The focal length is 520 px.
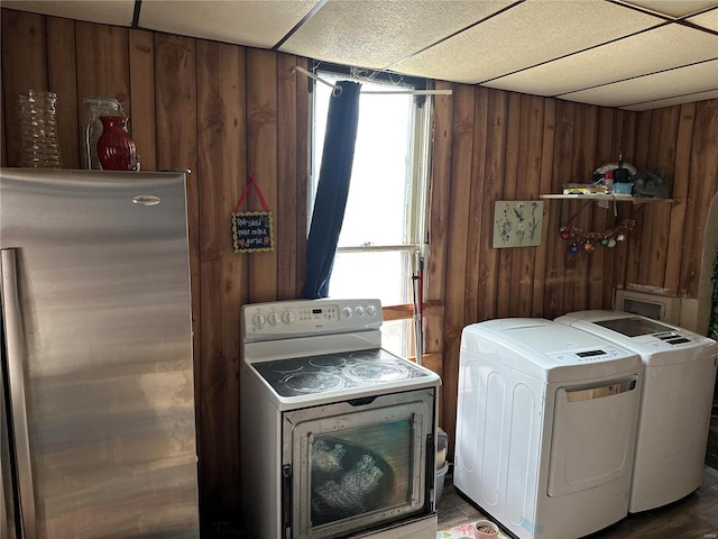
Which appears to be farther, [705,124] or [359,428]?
[705,124]

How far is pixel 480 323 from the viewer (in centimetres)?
291

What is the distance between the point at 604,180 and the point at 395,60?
1.64 metres

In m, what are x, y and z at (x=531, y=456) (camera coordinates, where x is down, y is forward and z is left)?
(0.87, 2.43, -0.80)

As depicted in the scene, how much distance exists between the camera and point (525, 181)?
322 cm

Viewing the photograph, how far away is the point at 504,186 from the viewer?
315cm

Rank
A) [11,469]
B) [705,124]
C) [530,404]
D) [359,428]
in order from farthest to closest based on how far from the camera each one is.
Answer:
[705,124]
[530,404]
[359,428]
[11,469]

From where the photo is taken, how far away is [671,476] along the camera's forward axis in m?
2.78

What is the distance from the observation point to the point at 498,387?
2633mm

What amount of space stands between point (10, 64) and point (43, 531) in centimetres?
163

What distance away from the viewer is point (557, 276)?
3.45 metres

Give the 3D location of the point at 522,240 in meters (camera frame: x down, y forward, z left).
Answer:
(-0.18, 3.25, -1.02)

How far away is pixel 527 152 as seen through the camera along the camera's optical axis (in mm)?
3195

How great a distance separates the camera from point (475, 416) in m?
2.81

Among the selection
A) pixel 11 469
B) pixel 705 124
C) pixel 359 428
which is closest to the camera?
pixel 11 469

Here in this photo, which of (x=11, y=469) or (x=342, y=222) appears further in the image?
(x=342, y=222)

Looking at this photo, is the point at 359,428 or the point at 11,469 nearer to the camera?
the point at 11,469

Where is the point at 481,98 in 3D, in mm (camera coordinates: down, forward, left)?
(-979, 2980, -703)

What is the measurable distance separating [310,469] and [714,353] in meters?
2.24

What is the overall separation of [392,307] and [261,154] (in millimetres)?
1106

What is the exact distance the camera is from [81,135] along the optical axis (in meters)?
2.05

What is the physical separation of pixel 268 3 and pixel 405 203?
1.41 m

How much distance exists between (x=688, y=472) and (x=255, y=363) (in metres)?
2.42
